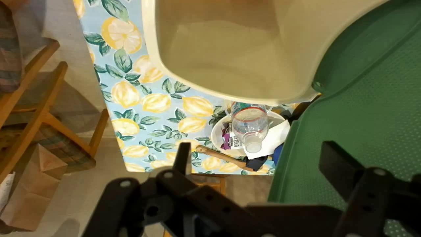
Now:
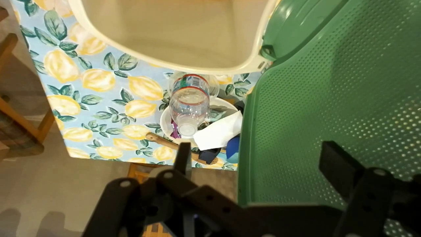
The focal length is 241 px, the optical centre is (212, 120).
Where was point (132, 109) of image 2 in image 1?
[184, 126]
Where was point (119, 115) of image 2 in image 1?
[173, 131]
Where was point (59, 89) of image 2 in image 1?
[122, 114]
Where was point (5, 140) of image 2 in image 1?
[64, 158]
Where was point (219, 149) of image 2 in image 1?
[266, 157]
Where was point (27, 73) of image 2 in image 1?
[76, 95]
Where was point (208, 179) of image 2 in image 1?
[247, 183]
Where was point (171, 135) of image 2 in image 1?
[221, 146]
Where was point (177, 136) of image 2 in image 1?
[227, 147]
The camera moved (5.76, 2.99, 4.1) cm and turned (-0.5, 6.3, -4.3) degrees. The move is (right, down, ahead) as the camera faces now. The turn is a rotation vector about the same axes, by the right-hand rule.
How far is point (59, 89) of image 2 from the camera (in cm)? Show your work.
In image 1: (122, 114)
Lens distortion: small
With the camera's turn undone = (122, 114) rotated by (0.5, -6.3, 4.3) degrees = (91, 103)
Shift in x = 91 − 59 = 32 px
Pixels from centre = 91 − 212 = -121 px
Depth = (focal length × move right − pixels from centre × move ahead) / shift = (241 × 5.76 − (-121) × 4.1) / 32 = (1388.16 − (-496.1)) / 32 = 1884.26 / 32 = 58.9 cm
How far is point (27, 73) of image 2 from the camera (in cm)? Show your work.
In image 1: (76, 95)
Lens distortion: small
With the camera's turn undone = (76, 95) rotated by (0.5, -6.3, 4.3) degrees = (41, 79)
Shift in x = 41 − 27 = 14 px
Pixels from centre = 41 − 212 = -171 px
Depth = (focal length × move right − pixels from centre × move ahead) / shift = (241 × 5.76 − (-171) × 4.1) / 14 = (1388.16 − (-701.1)) / 14 = 2089.26 / 14 = 149.2 cm
